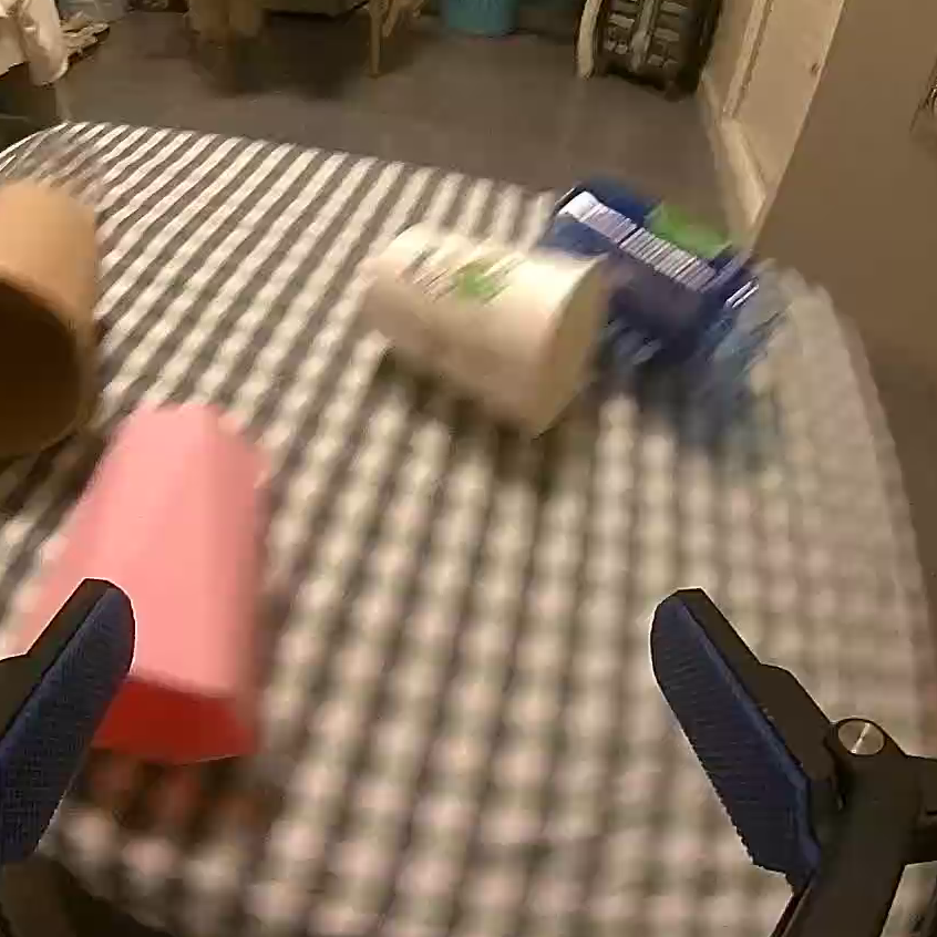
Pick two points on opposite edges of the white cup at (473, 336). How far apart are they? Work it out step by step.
True size ≈ 5.8 cm
Opposite edges: (461, 390), (496, 242)
Size in the image = √((496 - 461)² + (390 - 242)²) = 152 px
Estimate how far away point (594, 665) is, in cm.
20.7
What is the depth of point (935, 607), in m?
0.78
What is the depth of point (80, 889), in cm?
14.1
